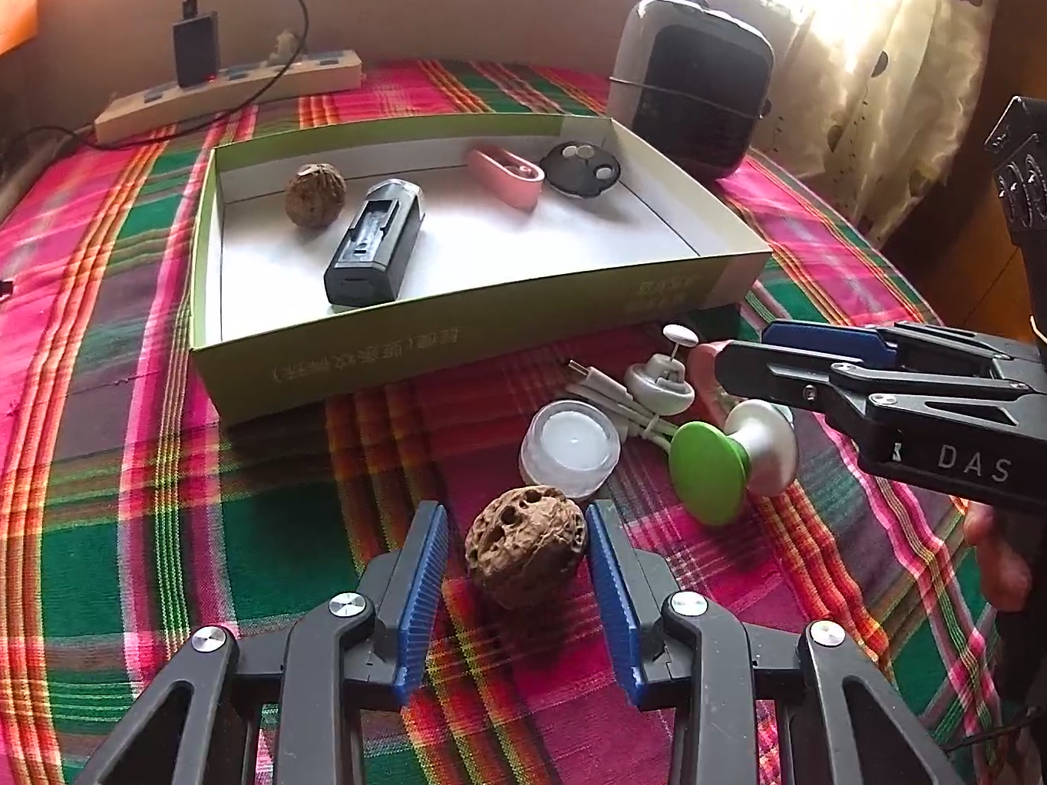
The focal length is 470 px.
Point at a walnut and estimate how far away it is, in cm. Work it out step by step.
Location: (528, 542)
Edges: (484, 590), (568, 499)
Size in pixels = √((568 - 484)² + (590 - 499)²) = 124 px
Actual size ≈ 3.0 cm
Distance = focal length · actual size / size in pixels = 470 · 3.0 / 124 = 11.4 cm
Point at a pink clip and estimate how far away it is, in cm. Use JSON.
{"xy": [506, 174], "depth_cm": 22.5}
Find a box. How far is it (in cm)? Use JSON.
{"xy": [289, 338], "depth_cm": 11.7}
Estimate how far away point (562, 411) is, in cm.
13.8
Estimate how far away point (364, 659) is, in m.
0.068
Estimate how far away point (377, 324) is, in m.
0.129
